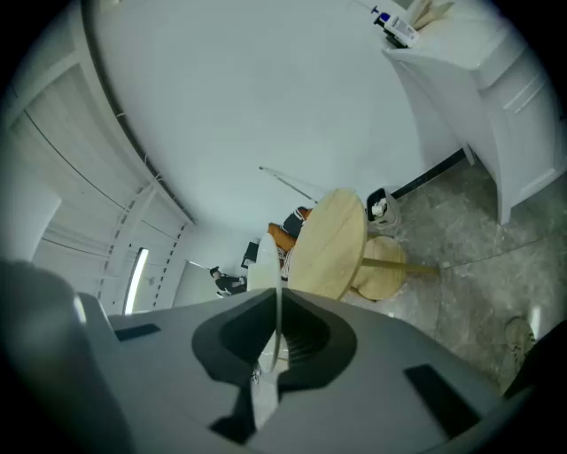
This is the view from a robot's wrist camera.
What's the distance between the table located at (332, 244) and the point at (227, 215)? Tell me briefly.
2.20 m or so.

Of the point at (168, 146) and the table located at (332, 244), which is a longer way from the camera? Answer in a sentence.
My answer is the point at (168, 146).

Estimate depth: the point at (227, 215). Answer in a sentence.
The point at (227, 215) sits about 2.32 m away.

